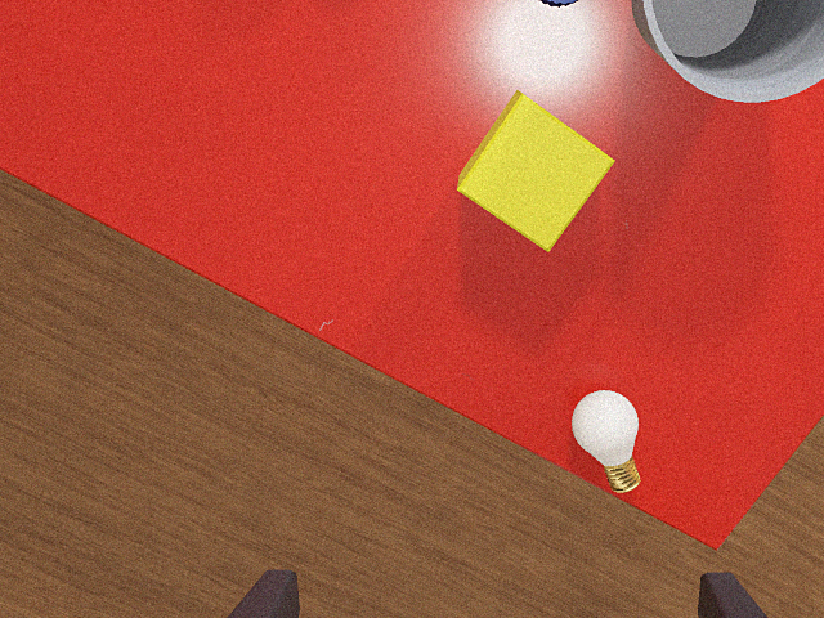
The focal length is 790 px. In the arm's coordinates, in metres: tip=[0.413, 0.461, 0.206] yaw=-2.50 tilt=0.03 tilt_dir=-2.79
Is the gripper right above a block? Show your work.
Block: pixel (533, 171)
Spot straight below the gripper: (484, 221)
Gap right in the picture ≈ 0.020 m
Gap up in the picture ≈ 0.031 m
Picture right, in the arm's axes = (cos(yaw), sin(yaw)) = (cos(-2.50), sin(-2.50)) = (-0.801, -0.598)
Picture up, in the arm's axes = (-sin(yaw), cos(yaw)) = (0.598, -0.801)
Move = gap right · picture right + gap up · picture up = 0.020 · (-0.801, -0.598) + 0.031 · (0.598, -0.801) = (0.003, -0.037) m
Target = tip + move = (0.413, 0.461) + (0.003, -0.037) = (0.416, 0.424) m
Distance to move = √(0.003² + (-0.037)²) = 0.037 m
Lined up (within 0.02 m)? 0.037 ≥ 0.02, so no
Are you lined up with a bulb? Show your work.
Bulb: pixel (609, 435)
Spot straight below the gripper: (484, 221)
Gap right in the picture ≈ 0.061 m
Gap up in the picture ≈ -0.100 m
Picture right, in the arm's axes = (cos(yaw), sin(yaw)) = (cos(-2.50), sin(-2.50)) = (-0.801, -0.598)
Picture up, in the arm's axes = (-sin(yaw), cos(yaw)) = (0.598, -0.801)
Move = gap right · picture right + gap up · picture up = 0.061 · (-0.801, -0.598) + (-0.100) · (0.598, -0.801) = (-0.109, 0.044) m
Target = tip + move = (0.413, 0.461) + (-0.109, 0.044) = (0.304, 0.505) m
Distance to move = √((-0.109)² + 0.044²) = 0.118 m
Lined up (within 0.02 m)? 0.118 ≥ 0.02, so no
